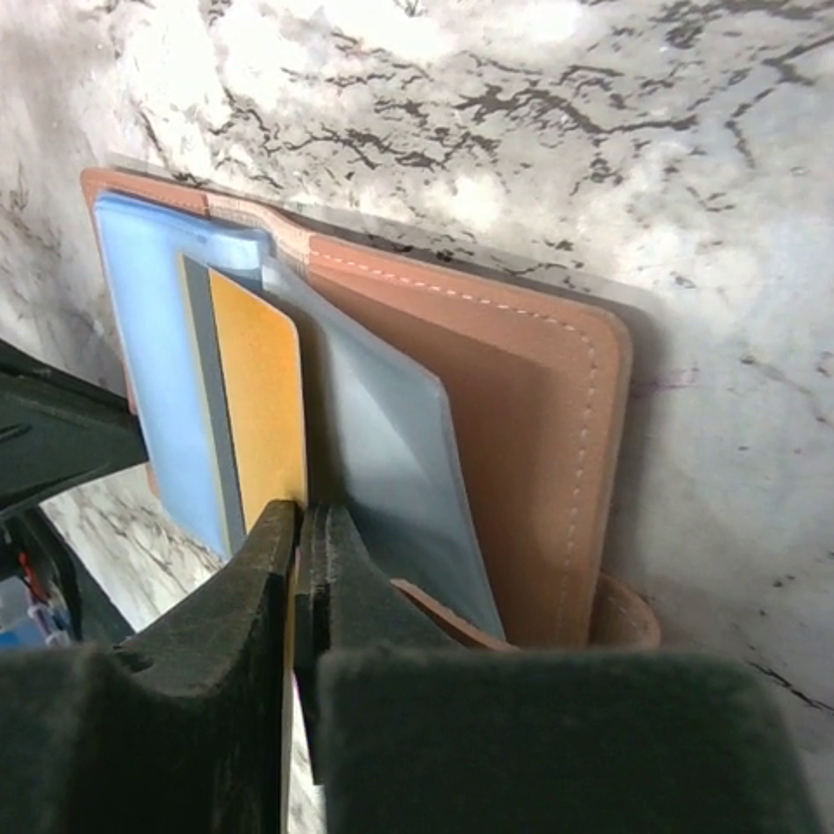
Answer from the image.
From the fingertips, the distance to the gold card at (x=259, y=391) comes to 3 cm.
